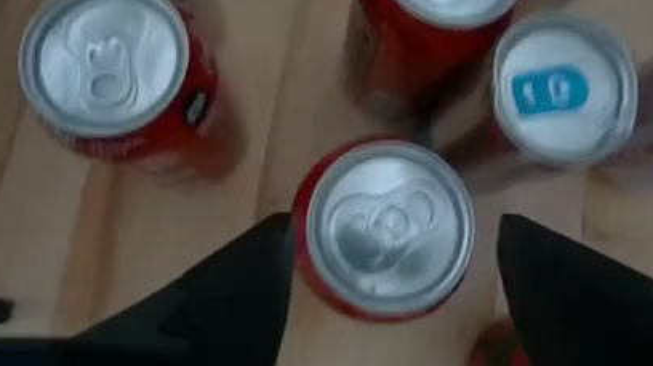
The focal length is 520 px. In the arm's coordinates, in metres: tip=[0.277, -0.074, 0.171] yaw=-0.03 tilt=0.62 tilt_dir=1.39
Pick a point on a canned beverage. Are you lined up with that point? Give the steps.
Canned beverage: at (383, 210)
Where the gripper would land if lowered vertically: (368, 256)
Gap right in the picture ≈ 0.005 m
Gap up in the picture ≈ 0.014 m
Picture right, in the arm's axes = (cos(yaw), sin(yaw)) = (cos(-0.03), sin(-0.03)) = (1.000, -0.030)
Picture up, in the arm's axes = (-sin(yaw), cos(yaw)) = (0.030, 1.000)
Move = gap right × picture right + gap up × picture up = 0.005 × (1.000, -0.030) + 0.014 × (0.030, 1.000) = (0.005, 0.014) m
Target = tip + move = (0.277, -0.074) + (0.005, 0.014) = (0.282, -0.060) m
Length of the move = √(0.005² + 0.014²) = 0.015 m
Lined up (within 0.02 m)? 0.015 < 0.02, so yes
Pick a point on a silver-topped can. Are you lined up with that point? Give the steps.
Silver-topped can: at (543, 122)
Where the gripper would land if lowered vertically: (368, 256)
Gap right in the picture ≈ 0.056 m
Gap up in the picture ≈ 0.042 m
Picture right, in the arm's axes = (cos(yaw), sin(yaw)) = (cos(-0.03), sin(-0.03)) = (1.000, -0.030)
Picture up, in the arm's axes = (-sin(yaw), cos(yaw)) = (0.030, 1.000)
Move = gap right × picture right + gap up × picture up = 0.056 × (1.000, -0.030) + 0.042 × (0.030, 1.000) = (0.057, 0.040) m
Target = tip + move = (0.277, -0.074) + (0.057, 0.040) = (0.334, -0.034) m
Length of the move = √(0.057² + 0.040²) = 0.070 m
Lined up (within 0.02 m)? 0.070 ≥ 0.02, so no
